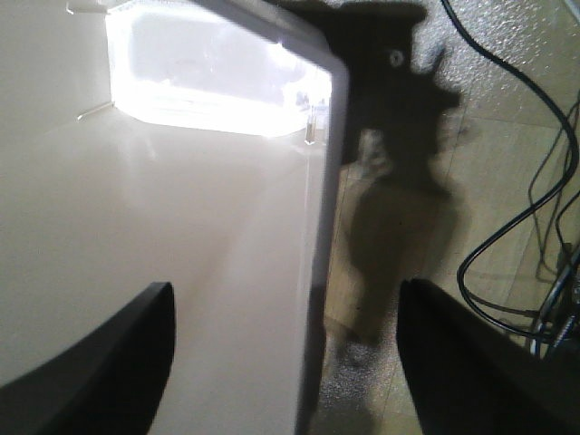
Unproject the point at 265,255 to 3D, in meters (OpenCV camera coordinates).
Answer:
(-0.018, 0.037, 0.320)

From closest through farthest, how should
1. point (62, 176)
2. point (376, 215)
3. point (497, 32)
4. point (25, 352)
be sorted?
point (25, 352) → point (62, 176) → point (497, 32) → point (376, 215)

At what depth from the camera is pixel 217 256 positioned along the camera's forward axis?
12.67 inches

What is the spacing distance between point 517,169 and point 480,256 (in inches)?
5.83

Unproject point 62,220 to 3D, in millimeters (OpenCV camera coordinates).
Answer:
(-169, 13, 333)

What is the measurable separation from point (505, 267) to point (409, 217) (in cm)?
16.3

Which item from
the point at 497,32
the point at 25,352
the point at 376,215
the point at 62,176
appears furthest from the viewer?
the point at 376,215

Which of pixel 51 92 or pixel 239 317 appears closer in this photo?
pixel 239 317

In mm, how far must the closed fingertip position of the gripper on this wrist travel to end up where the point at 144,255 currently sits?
224

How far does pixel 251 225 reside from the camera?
365 millimetres

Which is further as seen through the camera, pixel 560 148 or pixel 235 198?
pixel 560 148

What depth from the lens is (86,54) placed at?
53.2 cm

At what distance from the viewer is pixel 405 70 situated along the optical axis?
0.588 metres

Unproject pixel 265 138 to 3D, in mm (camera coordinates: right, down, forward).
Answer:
(-34, -87, 607)

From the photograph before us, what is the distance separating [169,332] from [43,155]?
364 mm

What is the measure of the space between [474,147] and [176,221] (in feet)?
1.341

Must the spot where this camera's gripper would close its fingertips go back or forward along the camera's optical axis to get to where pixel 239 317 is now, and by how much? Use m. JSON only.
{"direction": "forward", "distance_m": 0.149}

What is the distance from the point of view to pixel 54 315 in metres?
0.253

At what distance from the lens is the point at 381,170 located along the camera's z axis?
626 mm

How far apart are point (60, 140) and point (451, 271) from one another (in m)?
0.554

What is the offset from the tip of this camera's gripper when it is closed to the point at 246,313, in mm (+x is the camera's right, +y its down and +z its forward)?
(-27, 37, 151)

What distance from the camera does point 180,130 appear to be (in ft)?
1.944

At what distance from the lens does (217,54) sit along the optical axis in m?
0.580

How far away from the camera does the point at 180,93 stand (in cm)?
56.2

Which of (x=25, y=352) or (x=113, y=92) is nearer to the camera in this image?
(x=25, y=352)

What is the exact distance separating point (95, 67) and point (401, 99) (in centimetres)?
39.1

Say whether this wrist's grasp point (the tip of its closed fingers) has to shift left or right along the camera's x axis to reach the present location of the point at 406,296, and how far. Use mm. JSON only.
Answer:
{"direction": "right", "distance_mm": 38}
